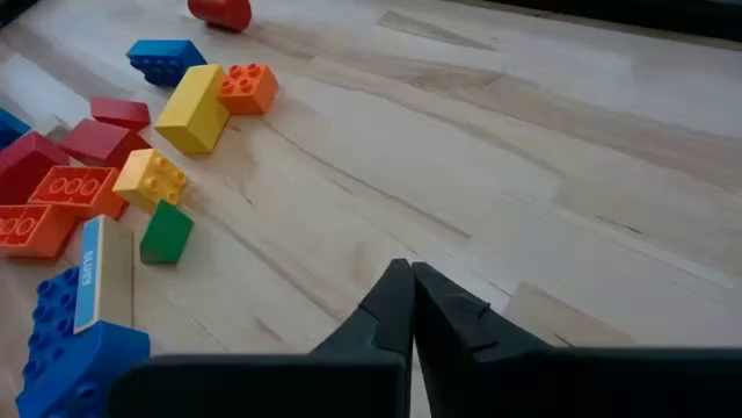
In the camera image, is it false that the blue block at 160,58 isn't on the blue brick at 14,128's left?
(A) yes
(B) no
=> (B) no
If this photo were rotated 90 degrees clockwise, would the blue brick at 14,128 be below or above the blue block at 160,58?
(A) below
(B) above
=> (B) above
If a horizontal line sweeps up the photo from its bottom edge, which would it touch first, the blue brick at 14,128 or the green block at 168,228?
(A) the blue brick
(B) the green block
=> (B) the green block
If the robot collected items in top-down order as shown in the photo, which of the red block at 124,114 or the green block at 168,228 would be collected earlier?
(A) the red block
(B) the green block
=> (A) the red block
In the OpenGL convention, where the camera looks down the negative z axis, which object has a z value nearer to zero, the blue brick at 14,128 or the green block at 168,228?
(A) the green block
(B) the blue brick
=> (A) the green block
